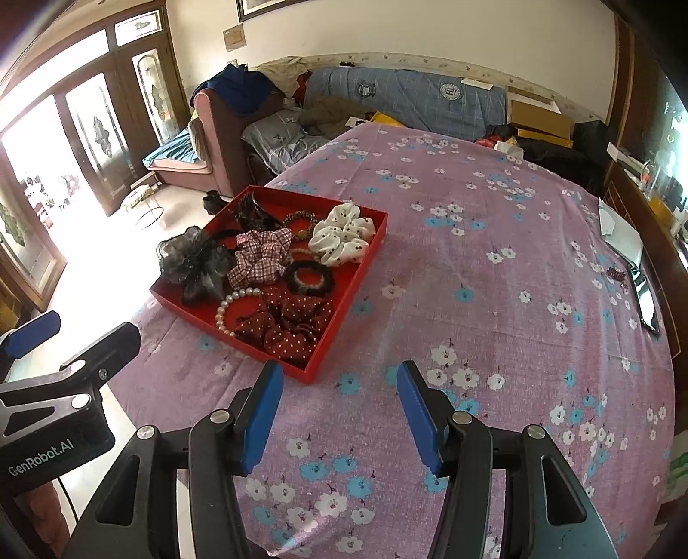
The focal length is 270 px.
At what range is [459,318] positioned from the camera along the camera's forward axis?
0.896 feet

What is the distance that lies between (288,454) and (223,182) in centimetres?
201.4

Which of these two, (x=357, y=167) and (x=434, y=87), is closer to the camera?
(x=357, y=167)

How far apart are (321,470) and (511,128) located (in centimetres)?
157.0

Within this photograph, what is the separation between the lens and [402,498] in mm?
170

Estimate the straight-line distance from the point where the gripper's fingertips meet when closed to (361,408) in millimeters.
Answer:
116

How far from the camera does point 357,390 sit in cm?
23.5

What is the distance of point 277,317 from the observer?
258 millimetres

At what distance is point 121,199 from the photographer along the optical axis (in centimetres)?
228.3

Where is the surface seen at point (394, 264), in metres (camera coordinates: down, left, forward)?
(-0.040, -0.069, 0.326)

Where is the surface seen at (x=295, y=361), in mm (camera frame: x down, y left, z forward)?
(57, 39, 226)

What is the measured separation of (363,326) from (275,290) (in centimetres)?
10.0

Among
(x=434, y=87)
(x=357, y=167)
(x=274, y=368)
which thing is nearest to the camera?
(x=274, y=368)

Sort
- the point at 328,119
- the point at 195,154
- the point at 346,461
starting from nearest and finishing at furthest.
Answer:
the point at 346,461, the point at 328,119, the point at 195,154

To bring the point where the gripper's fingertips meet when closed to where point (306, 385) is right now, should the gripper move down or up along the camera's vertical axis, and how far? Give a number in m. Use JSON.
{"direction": "down", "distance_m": 0.048}

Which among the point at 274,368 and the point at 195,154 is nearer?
the point at 274,368

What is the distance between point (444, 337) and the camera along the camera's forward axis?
26.1 cm

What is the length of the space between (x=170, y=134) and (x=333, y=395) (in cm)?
387.3

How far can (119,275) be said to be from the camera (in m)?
1.52

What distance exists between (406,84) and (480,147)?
1.15 metres

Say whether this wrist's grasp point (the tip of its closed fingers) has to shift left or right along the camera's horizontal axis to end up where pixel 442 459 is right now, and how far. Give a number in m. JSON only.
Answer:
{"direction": "right", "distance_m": 0.028}

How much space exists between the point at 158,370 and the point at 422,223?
407 mm

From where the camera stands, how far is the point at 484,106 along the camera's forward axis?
1.06 meters

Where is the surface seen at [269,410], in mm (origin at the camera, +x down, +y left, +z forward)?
(42, 26, 90)

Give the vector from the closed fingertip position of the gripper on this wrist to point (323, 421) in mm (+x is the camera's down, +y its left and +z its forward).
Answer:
(75, 16, 88)

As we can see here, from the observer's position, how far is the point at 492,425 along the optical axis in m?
0.20

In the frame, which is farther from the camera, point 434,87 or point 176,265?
point 434,87
